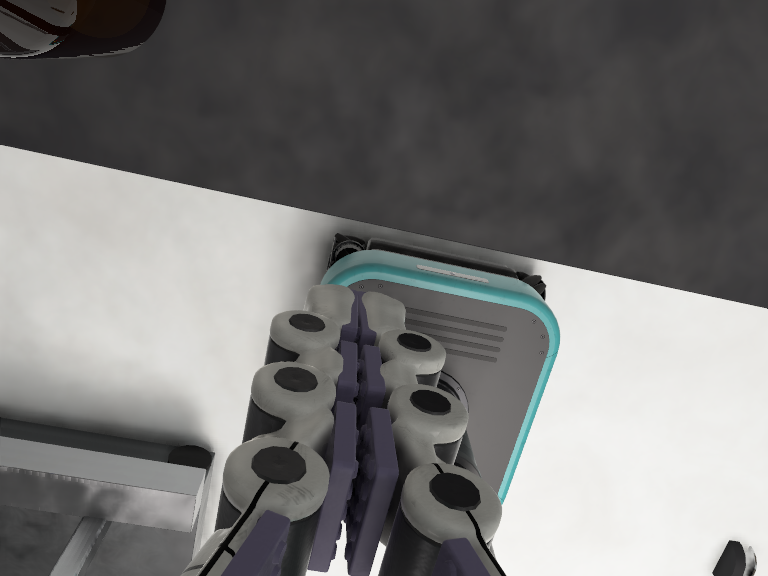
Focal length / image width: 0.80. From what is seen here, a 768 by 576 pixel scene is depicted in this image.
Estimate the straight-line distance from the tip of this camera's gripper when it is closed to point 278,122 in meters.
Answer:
0.256

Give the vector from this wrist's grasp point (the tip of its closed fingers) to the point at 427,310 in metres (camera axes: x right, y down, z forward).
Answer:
(0.089, 0.025, 1.000)

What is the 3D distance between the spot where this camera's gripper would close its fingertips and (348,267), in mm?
985

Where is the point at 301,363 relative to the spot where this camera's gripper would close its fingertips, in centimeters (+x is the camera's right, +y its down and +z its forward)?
(-0.7, -0.3, -3.2)

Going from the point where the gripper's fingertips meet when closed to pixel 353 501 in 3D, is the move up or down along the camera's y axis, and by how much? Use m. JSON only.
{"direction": "down", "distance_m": 0.019}

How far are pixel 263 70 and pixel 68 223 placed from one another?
1113mm

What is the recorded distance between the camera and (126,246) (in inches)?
52.19

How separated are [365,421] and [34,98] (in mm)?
340

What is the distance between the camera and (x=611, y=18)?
0.358 meters

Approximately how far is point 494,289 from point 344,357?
1046 mm

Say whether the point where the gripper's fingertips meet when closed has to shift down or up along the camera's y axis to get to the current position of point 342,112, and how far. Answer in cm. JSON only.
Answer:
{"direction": "up", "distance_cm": 12.1}

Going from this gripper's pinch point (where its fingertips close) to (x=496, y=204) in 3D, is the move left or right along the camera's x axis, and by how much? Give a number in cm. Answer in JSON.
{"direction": "right", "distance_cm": 7.9}

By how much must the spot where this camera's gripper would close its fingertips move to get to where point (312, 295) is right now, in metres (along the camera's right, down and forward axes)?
(-0.009, -0.015, 0.002)

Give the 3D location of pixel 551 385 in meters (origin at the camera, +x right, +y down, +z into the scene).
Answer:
(0.401, 0.234, 1.491)

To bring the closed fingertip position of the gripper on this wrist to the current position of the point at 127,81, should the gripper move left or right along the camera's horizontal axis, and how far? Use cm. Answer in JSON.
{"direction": "left", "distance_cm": 14.0}

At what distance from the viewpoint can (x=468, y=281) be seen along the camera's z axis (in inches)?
45.21

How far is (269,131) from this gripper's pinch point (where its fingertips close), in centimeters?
25.6

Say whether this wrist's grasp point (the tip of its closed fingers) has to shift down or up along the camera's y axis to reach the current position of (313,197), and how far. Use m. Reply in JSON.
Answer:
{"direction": "up", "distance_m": 0.073}

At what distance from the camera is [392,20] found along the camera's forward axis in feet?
1.159

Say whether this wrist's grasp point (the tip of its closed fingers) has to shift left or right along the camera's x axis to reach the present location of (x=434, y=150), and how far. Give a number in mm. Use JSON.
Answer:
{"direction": "right", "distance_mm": 39}
